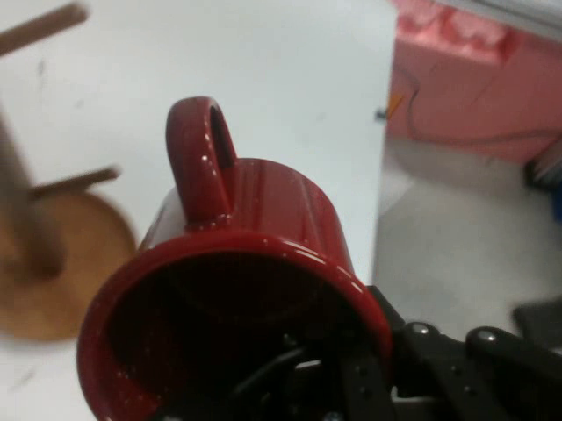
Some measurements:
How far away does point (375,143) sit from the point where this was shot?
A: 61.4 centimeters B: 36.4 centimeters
A
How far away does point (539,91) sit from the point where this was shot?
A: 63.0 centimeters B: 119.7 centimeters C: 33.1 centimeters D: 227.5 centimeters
B
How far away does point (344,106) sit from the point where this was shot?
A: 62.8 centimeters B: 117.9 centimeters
A
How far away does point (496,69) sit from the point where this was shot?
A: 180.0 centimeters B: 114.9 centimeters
B
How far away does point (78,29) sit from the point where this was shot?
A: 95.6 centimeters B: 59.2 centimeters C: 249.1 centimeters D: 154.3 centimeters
B
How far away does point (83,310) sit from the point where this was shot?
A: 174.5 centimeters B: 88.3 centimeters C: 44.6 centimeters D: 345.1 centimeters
C
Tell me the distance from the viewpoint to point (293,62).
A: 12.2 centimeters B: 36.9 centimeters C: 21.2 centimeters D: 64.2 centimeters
D
